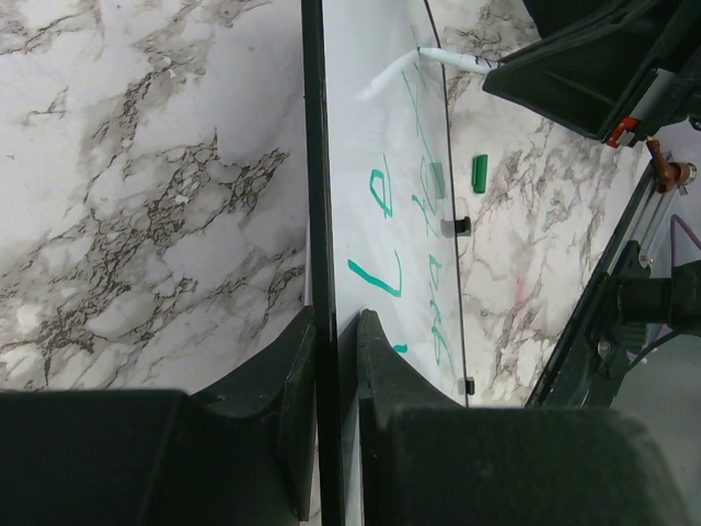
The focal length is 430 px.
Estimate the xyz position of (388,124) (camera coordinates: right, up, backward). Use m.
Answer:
(0.016, 0.066, -0.197)

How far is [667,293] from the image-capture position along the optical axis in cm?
54.4

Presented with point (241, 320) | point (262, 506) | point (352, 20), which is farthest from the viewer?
point (241, 320)

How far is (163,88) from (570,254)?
0.499 meters

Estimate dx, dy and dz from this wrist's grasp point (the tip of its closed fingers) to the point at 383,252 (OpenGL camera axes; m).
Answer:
(0.019, 0.025, -0.028)

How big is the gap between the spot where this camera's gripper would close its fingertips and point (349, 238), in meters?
0.030

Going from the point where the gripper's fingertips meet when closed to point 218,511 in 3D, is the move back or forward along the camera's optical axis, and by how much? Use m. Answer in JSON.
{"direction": "back", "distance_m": 0.098}

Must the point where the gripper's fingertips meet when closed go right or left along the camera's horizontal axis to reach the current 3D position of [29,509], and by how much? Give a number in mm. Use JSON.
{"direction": "left", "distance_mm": 16}

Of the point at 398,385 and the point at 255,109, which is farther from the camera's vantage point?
the point at 255,109

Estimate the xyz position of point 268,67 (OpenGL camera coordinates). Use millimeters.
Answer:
(-65, 155, -330)

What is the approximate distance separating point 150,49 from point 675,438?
87.5 centimetres

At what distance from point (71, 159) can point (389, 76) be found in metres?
0.195

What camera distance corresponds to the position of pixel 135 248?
10.72 inches

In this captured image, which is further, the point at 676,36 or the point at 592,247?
the point at 592,247

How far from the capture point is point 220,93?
0.308 meters

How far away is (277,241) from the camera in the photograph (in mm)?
327

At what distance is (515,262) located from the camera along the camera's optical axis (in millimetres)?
489

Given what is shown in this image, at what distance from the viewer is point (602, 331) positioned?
570 mm

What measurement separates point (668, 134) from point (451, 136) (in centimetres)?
52.1

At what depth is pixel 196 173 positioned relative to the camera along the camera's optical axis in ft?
0.970

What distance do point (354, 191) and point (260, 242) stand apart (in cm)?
18.5

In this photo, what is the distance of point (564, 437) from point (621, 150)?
0.759 meters

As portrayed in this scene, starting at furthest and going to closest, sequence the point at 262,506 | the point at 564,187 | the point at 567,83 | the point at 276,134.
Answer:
the point at 564,187 → the point at 276,134 → the point at 567,83 → the point at 262,506

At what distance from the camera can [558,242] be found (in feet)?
1.773

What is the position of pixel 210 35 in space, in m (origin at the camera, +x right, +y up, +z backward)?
(-0.103, 0.167, -0.306)

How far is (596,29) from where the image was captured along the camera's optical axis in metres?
0.237

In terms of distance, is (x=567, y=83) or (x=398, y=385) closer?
(x=398, y=385)
